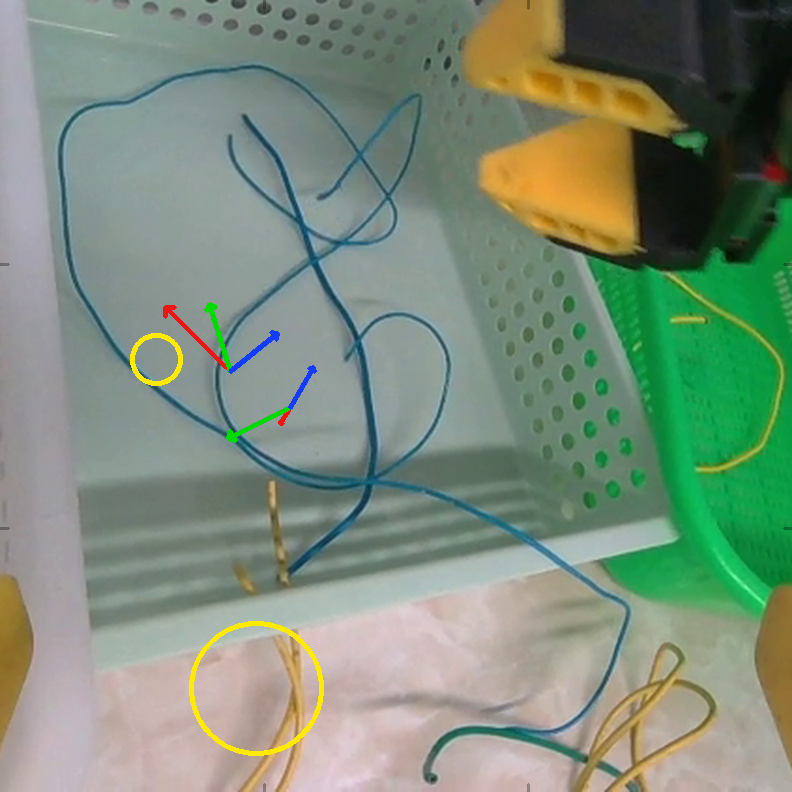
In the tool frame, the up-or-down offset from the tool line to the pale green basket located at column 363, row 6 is 6 centimeters up.
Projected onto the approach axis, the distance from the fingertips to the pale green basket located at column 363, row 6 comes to 40 centimeters.
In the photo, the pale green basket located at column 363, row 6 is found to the left of the gripper.
